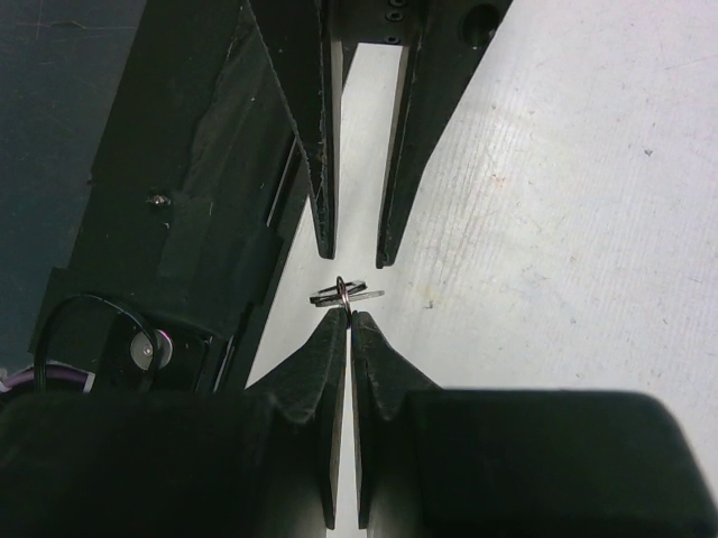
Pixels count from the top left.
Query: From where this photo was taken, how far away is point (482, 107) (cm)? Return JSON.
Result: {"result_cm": 31.6}
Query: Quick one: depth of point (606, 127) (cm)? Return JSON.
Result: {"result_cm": 31.3}
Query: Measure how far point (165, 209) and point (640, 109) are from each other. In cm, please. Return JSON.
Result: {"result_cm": 34.9}
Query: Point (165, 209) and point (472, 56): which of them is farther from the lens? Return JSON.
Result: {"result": "point (165, 209)"}
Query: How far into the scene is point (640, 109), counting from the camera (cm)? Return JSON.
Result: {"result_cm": 31.2}
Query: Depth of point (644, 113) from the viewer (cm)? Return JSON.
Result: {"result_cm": 31.2}
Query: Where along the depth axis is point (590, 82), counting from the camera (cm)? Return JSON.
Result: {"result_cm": 31.4}
